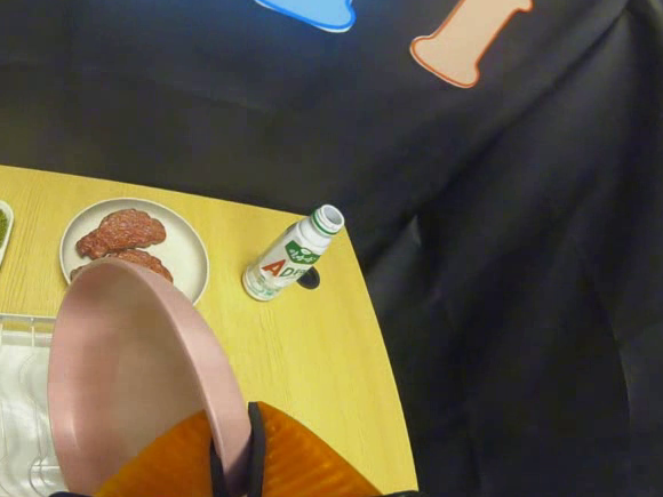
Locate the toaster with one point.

Not in the image.

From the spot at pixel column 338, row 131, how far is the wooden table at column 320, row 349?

40.6 cm.

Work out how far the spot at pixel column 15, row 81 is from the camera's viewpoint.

31.3 cm.

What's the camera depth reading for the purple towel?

Not in view.

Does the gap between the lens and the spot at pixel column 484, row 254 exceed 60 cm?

Yep.

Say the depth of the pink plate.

18.7 cm.

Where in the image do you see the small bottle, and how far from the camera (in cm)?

column 294, row 254, 46.4 cm

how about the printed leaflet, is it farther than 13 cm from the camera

Not in the image.

